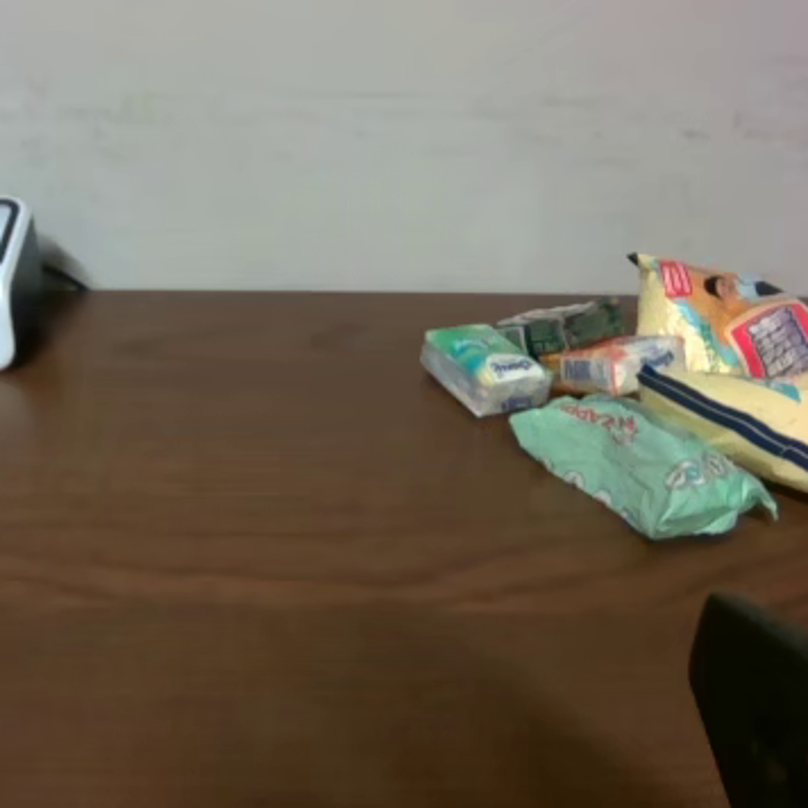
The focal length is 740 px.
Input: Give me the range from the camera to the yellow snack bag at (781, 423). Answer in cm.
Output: 35.3 centimeters
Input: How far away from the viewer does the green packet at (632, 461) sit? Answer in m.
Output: 0.358 meters
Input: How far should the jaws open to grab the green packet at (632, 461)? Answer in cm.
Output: 4.7 centimeters
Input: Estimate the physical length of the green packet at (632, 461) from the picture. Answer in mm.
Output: 104 millimeters
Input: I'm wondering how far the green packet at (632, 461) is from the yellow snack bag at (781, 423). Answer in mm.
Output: 73 millimeters
